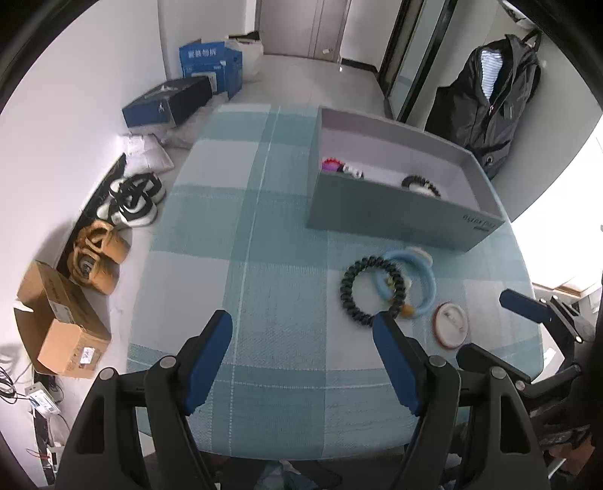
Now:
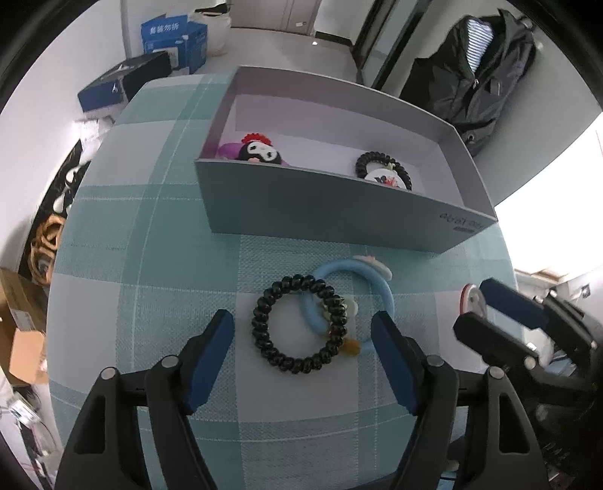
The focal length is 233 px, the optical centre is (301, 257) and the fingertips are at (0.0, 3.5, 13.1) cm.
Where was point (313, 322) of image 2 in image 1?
[382, 291]
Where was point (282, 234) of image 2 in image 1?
[357, 230]
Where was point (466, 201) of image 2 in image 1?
[481, 207]
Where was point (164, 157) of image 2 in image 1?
[256, 170]
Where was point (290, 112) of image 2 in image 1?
[355, 144]
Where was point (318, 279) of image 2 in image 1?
[385, 260]
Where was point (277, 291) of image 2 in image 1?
[359, 267]
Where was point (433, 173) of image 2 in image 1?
[457, 190]
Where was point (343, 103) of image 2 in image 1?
[391, 138]
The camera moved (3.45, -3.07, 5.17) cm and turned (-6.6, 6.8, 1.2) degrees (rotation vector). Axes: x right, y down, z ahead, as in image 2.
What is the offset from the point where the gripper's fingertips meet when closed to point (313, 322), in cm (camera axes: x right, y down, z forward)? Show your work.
In image 1: (382, 291)
Lens distortion: small
With the camera's turn undone = (382, 291) rotated by (6.6, -6.8, -1.2) degrees = (352, 262)
Parallax in y = 262 − 322 = -60 px
Pixels from centre = 262 − 257 = 5 px
Depth = (focal length × move down − pixels from centre × move ahead) ÷ parallax = (233 × (-3.07) − 5 × 5.17) ÷ (-60) = (-715.31 − 25.85) ÷ (-60) = -741.16 ÷ (-60) = 12.4 cm
Right of the camera ≈ 0.7 cm
Down from the camera ≈ 3.6 cm
From the fingertips = (right, down, depth) − fingertips = (0.7, 3.6, 12.4) − (0.0, 3.5, 13.1) = (0.7, 0.1, -0.7) cm
Would closing now pinch that exact spot? yes
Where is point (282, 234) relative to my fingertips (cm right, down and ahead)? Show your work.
In image 1: (357, 230)
Lens distortion: small
With the camera's turn undone = (357, 230) rotated by (6.6, -6.8, -1.2) degrees = (328, 202)
Parallax in x = 328 − 282 = 46 px
Pixels from centre = 328 − 301 = 27 px
Depth = (focal length × move right − pixels from centre × move ahead) ÷ parallax = (233 × 3.45 − 27 × 5.17) ÷ 46 = (803.85 − 139.59) ÷ 46 = 664.26 ÷ 46 = 14.4 cm
Right of the camera = (x − centre x) × depth ÷ focal length = (282 − 301) × 14.4 ÷ 233 = -1.2 cm
Down from the camera = (y − centre y) × depth ÷ focal length = (234 − 257) × 14.4 ÷ 233 = -1.4 cm
From the fingertips = (right, down, depth) − fingertips = (-1.2, -1.4, 14.4) − (0.0, 3.5, 13.1) = (-1.2, -4.9, 1.3) cm
Would closing now pinch that exact spot? no
